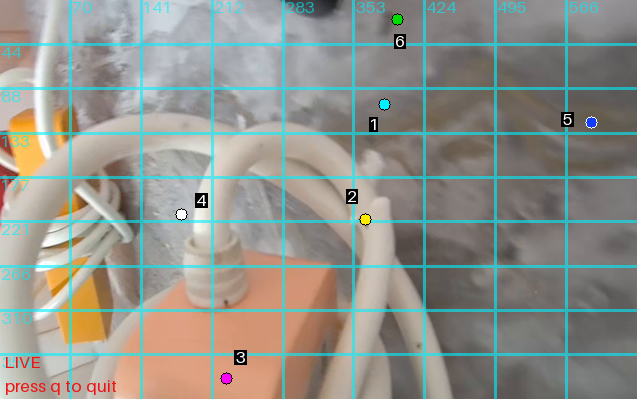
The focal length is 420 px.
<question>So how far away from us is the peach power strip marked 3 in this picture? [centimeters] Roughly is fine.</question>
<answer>6 centimetres.</answer>
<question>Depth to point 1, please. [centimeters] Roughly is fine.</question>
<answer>11 centimetres.</answer>
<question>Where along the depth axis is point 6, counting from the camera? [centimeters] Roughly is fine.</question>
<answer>11 centimetres.</answer>
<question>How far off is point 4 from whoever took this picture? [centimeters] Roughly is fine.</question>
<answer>22 centimetres.</answer>
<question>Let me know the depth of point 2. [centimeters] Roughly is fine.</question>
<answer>10 centimetres.</answer>
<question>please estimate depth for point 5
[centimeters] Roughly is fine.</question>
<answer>8 centimetres.</answer>
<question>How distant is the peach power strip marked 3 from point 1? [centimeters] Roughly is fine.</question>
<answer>8 centimetres.</answer>
